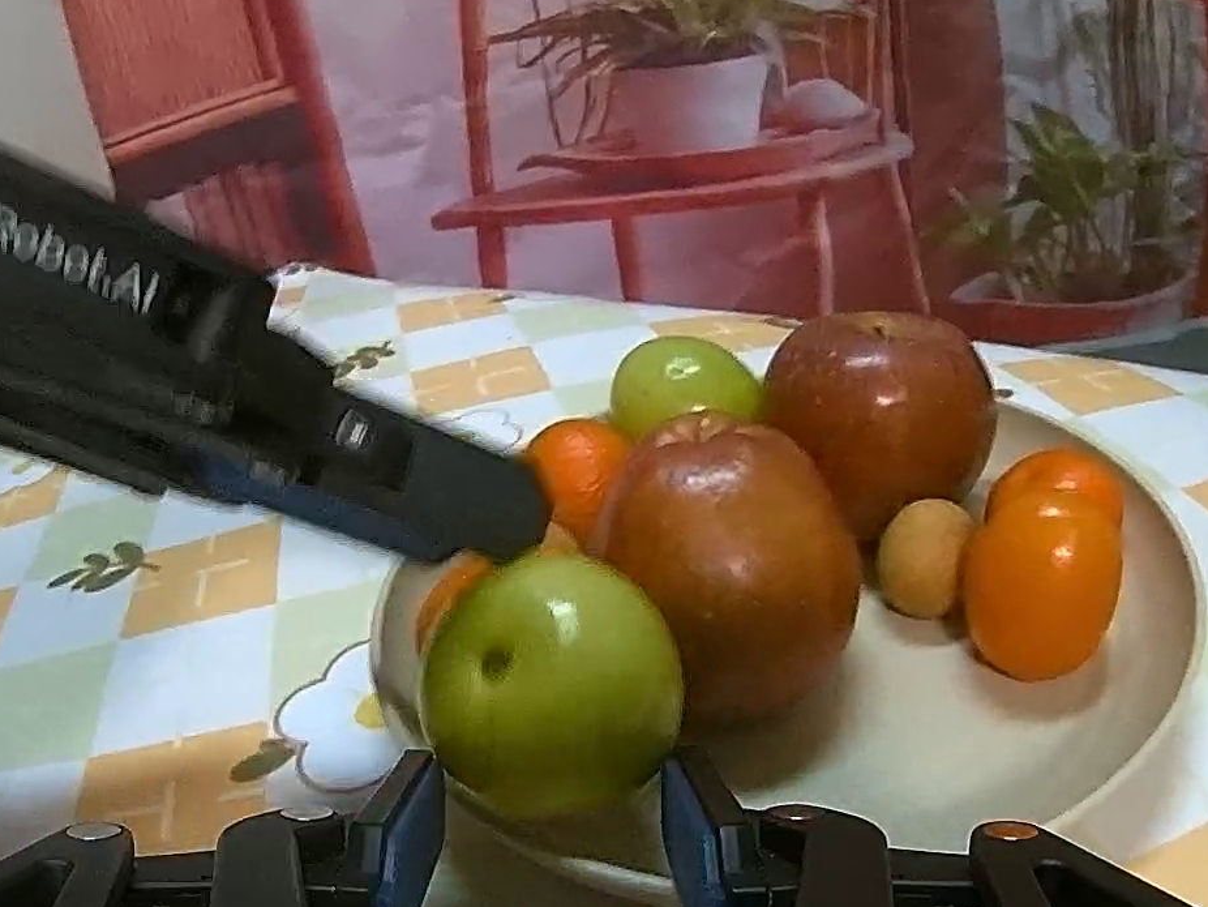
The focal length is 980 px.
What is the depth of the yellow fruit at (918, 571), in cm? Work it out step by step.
Real size ~ 2.8 cm
Edge pixels: (909, 615), (934, 498)
Size in pixels = sqrt((934 - 909)**2 + (615 - 498)**2) = 120 px
Distance from the camera = focal length * real size / size in pixels = 980 * 2.8 / 120 = 22.9 cm
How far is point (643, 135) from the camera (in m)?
0.816
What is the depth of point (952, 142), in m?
0.848
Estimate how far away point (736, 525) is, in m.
0.185
